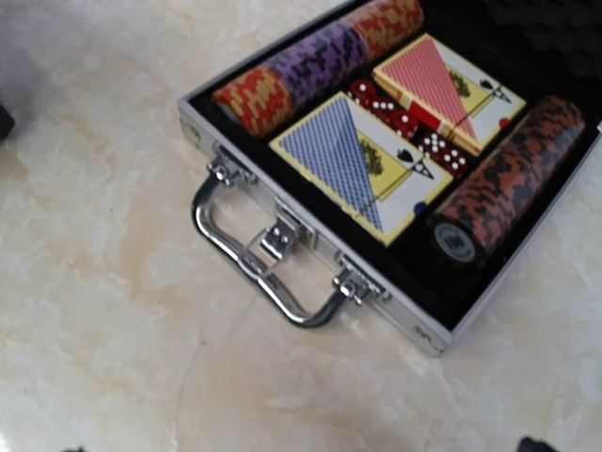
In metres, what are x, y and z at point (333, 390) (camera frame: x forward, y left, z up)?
(0.236, -0.019, -0.083)

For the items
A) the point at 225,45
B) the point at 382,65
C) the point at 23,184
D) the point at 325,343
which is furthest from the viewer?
the point at 225,45

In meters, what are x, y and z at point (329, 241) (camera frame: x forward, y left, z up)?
(0.242, -0.017, -0.008)

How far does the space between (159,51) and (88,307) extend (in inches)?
7.88

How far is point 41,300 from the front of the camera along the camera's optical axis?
9.63 inches

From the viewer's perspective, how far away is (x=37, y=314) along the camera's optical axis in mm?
241

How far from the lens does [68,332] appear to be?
0.238m

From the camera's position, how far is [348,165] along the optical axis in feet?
0.889

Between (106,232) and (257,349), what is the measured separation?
11.1 cm

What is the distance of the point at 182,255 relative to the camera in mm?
265

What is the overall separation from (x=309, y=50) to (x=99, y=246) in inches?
6.83

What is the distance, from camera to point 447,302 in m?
0.233

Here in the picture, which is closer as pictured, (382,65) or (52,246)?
(52,246)

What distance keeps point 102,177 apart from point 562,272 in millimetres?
294

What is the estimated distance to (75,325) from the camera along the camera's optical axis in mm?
240

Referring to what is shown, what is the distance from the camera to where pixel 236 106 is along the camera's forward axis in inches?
10.32

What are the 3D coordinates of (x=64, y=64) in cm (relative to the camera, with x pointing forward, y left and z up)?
(33.0, 17.5, 12.2)

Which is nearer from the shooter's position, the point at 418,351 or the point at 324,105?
the point at 418,351

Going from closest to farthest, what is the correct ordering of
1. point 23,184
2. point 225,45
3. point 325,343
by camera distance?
1. point 325,343
2. point 23,184
3. point 225,45

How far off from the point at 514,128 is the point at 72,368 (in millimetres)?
295

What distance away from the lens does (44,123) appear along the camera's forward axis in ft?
0.991

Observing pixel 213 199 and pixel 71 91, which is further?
pixel 71 91

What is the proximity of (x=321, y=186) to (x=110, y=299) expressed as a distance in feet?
0.428
